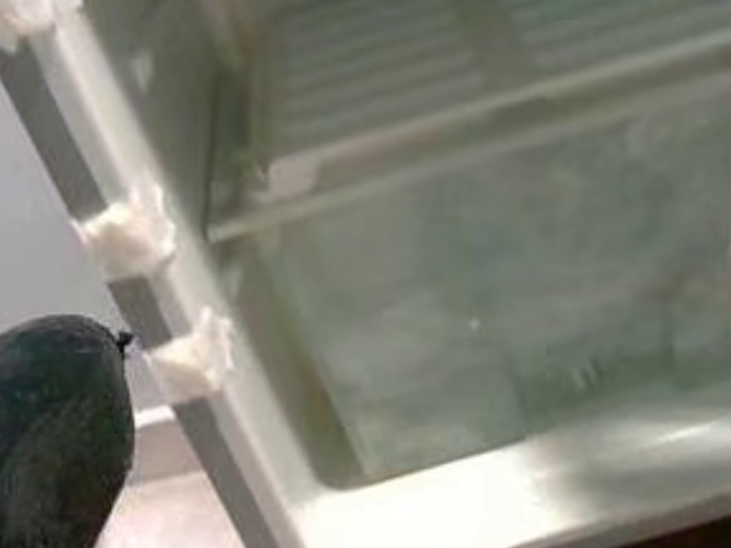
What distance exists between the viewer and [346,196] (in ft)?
1.881

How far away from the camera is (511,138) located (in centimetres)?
56.7

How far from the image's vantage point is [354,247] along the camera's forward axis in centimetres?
59.5

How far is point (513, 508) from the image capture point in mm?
652

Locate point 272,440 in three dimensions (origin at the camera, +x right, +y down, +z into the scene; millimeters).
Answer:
(-55, 98, 603)

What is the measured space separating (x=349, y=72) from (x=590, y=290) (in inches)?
7.99

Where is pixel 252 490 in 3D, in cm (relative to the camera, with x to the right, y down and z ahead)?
(-6.4, 12.2, 57.5)

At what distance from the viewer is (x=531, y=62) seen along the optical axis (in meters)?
0.588

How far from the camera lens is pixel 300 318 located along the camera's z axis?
2.026 feet

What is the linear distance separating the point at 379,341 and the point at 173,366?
0.528 feet

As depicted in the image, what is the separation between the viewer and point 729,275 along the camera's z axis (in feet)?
2.102

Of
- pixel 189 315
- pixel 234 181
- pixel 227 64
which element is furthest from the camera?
pixel 227 64

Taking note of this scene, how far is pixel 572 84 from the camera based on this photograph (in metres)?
0.557

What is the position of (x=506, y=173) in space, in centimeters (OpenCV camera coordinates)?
(7.9, -5.6, 58.1)

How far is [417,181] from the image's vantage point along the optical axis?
57.6 cm

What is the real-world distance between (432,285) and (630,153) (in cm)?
13.8

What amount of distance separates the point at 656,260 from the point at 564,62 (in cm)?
13.8

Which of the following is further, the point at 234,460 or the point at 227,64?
the point at 227,64

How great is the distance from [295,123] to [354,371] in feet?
0.518

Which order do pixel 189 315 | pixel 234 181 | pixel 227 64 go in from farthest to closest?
pixel 227 64 > pixel 234 181 > pixel 189 315

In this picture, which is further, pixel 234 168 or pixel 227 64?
pixel 227 64

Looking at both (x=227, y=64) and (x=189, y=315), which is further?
(x=227, y=64)

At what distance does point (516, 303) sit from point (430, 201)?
0.314 feet
